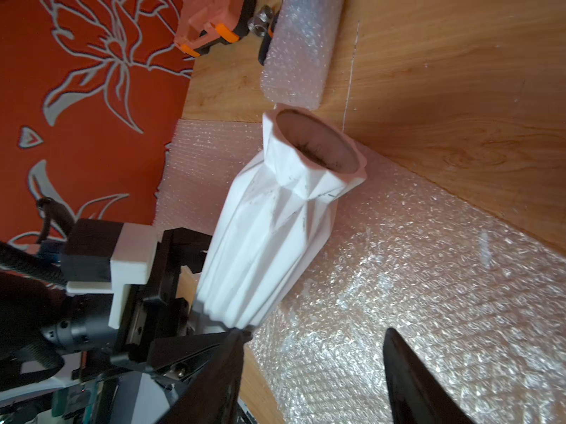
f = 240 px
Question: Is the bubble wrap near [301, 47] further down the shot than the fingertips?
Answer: No.

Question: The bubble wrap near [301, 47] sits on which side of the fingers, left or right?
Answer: The bubble wrap near [301, 47]? left.

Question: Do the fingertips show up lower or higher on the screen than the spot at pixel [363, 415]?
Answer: In the 2D image, the fingertips appear higher than the spot at pixel [363, 415].

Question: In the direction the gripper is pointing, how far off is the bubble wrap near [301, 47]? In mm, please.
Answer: Something like 284 mm.

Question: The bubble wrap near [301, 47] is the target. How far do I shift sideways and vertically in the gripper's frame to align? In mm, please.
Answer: It's 19 mm to the left and 121 mm up in the gripper's frame.

